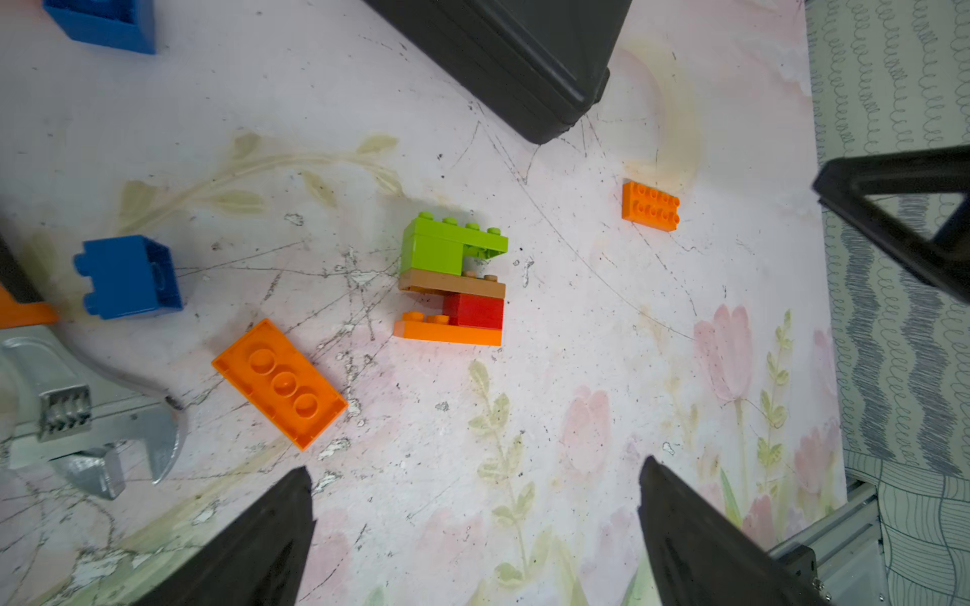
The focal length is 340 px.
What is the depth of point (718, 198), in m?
0.38
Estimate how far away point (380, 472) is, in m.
0.21
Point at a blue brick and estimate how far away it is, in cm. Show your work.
Pixel: (131, 276)
Edges: (120, 237), (132, 316)
Size in the image = √((132 - 120)² + (316 - 237)²) = 80 px
Actual size ≈ 3.2 cm
Distance = focal length × actual size / size in the image = 340 × 3.2 / 80 = 13.6 cm
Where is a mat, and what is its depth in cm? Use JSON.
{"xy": [578, 367], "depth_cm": 28.4}
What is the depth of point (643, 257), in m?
0.33
